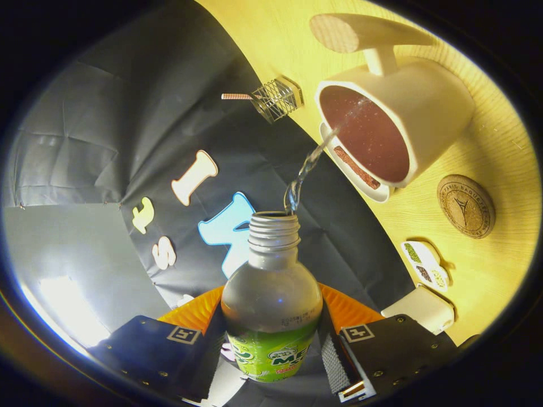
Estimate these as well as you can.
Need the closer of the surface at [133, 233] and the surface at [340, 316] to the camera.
surface at [340, 316]
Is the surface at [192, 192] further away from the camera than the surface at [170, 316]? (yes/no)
Yes.
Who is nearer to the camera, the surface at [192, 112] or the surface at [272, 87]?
surface at [272, 87]
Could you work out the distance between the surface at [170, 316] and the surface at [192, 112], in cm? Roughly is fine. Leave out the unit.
101
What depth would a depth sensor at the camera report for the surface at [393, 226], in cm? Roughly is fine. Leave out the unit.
36
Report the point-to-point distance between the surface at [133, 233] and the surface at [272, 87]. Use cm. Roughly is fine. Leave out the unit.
129
